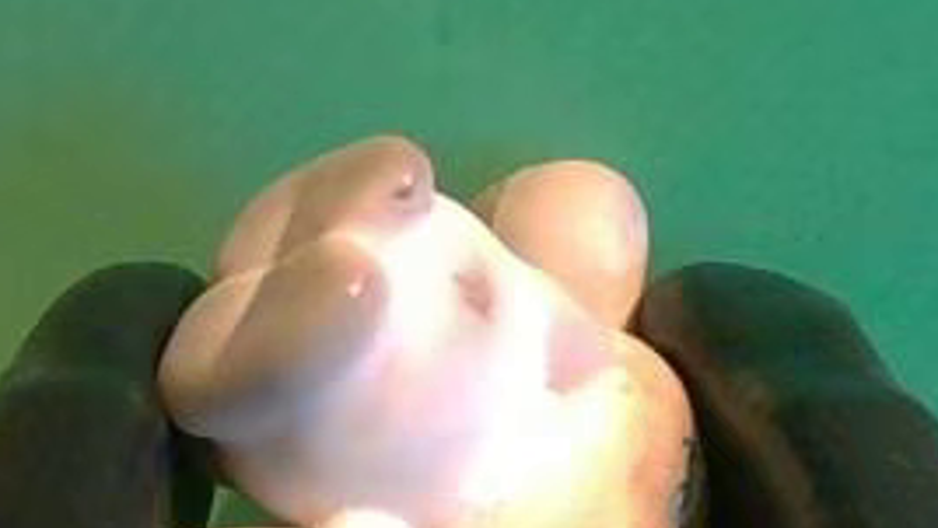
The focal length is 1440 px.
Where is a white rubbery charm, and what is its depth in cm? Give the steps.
Position in the image: (411, 368)
Edge pixels: (253, 498), (694, 498)
Size in the image = 694 - 253 = 441 px
True size ≈ 2.5 cm
Distance = focal length · true size / size in the image = 1440 · 2.5 / 441 = 8.2 cm
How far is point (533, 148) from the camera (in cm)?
10.1
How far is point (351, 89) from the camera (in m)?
0.10
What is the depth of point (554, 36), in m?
0.10
